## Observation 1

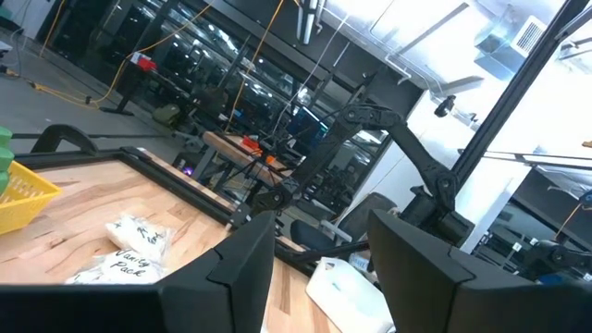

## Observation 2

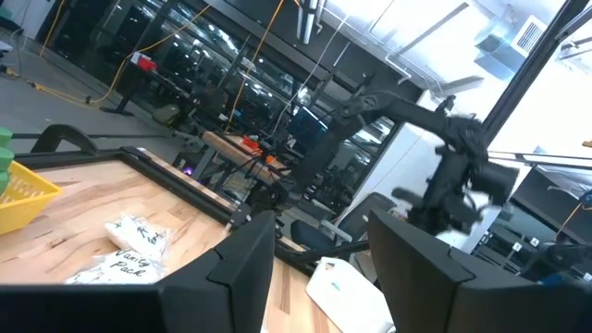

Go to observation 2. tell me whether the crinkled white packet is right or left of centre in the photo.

left

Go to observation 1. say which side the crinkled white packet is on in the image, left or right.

left

